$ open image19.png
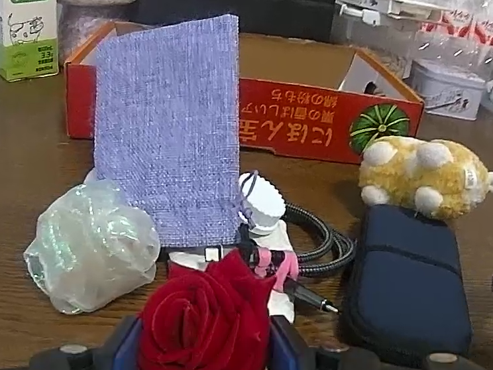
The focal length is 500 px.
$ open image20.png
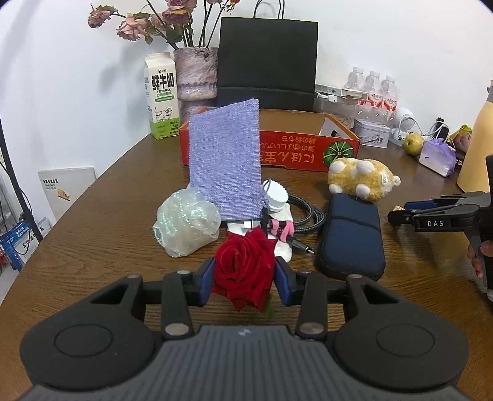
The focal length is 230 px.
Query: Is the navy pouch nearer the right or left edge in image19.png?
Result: Right
